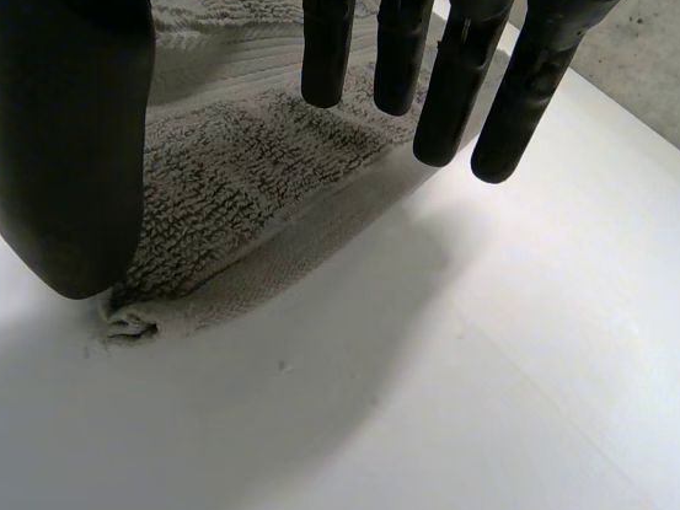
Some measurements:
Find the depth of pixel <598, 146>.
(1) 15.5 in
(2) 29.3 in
1

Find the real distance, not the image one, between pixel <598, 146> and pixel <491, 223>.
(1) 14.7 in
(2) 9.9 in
2

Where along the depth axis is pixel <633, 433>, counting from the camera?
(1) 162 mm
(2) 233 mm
1

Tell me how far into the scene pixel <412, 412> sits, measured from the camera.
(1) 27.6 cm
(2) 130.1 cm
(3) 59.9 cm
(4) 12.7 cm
4

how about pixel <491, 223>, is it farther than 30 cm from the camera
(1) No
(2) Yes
1

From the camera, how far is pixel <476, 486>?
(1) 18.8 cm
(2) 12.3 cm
2

